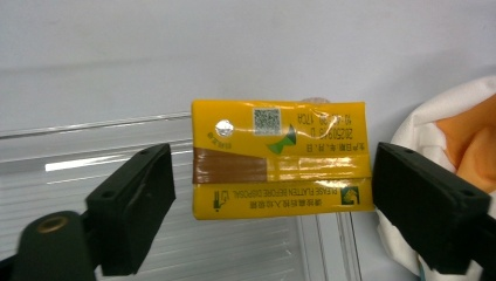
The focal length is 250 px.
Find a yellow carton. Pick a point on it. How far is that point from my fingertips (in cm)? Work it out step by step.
Where the fingertips would meet: pixel (269, 157), depth: about 11.4 cm
Yellow carton: pixel (281, 160), depth: about 8.9 cm
Forward = object depth - fingertip depth = 8.9 - 11.4 = -2.5 cm
Right of the fingertips: about 0.2 cm
Down from the fingertips: about 0.0 cm
Distance = sqrt(forward^2 + right^2 + down^2) = sqrt((-2.5)^2 + 0.2^2 + 0.0^2) = 2.5 cm
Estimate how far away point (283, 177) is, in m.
0.089
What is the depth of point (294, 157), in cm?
9.0
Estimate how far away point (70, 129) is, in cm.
17.8
